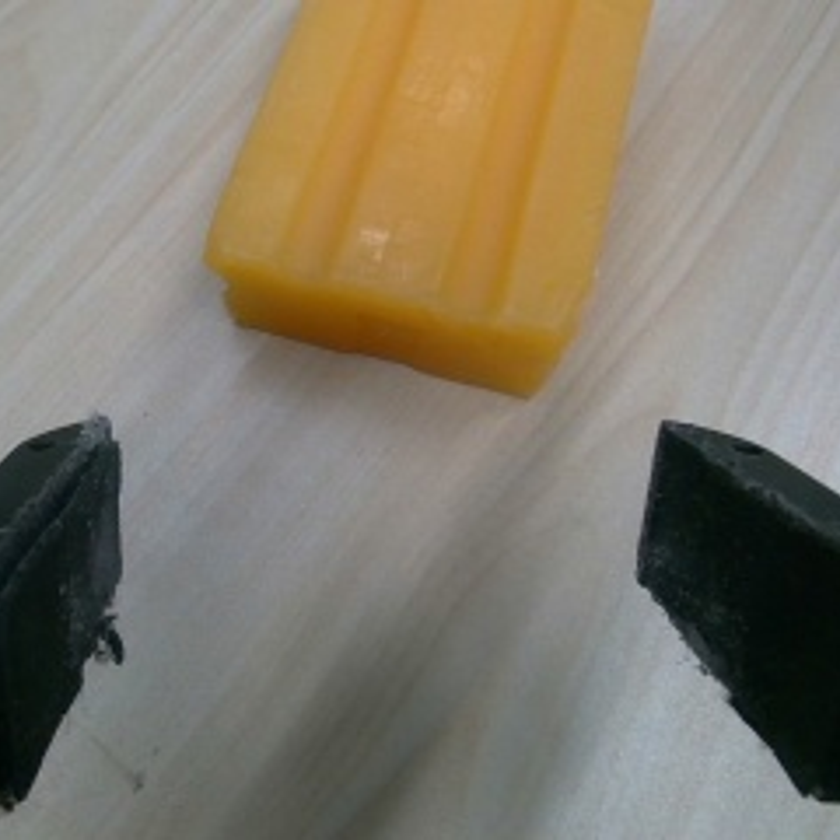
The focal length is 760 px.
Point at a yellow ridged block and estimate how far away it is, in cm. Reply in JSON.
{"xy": [404, 239], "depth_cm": 13.9}
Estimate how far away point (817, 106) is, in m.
0.178
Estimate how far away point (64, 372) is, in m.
0.170
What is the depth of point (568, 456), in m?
0.154
